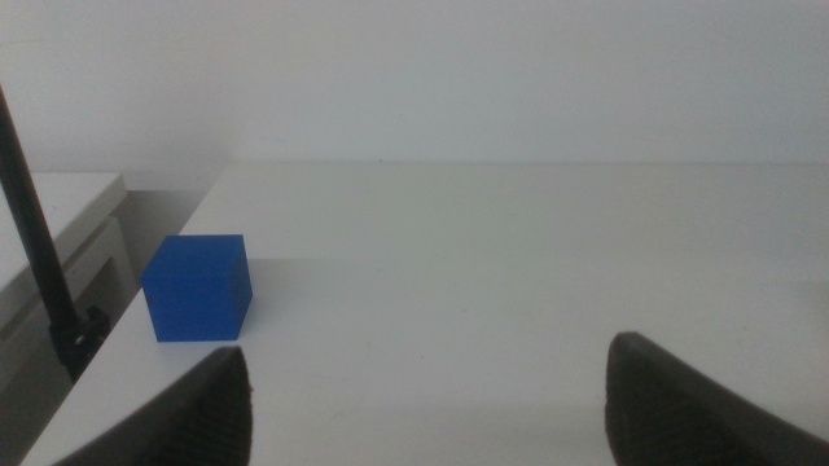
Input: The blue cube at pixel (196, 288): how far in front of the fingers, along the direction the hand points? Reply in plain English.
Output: Only counting the approach direction, the blue cube at pixel (196, 288) is forward of the fingertip plane by 22.8 cm.
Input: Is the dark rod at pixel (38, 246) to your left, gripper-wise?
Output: yes
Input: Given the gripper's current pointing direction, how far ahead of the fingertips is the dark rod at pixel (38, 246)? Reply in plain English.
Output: Along where the gripper points, the separation between its tips and the dark rod at pixel (38, 246) is 31.1 cm.
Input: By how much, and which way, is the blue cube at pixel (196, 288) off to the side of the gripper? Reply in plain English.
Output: With respect to the gripper tips, the lateral displacement of the blue cube at pixel (196, 288) is 13.9 cm to the left.
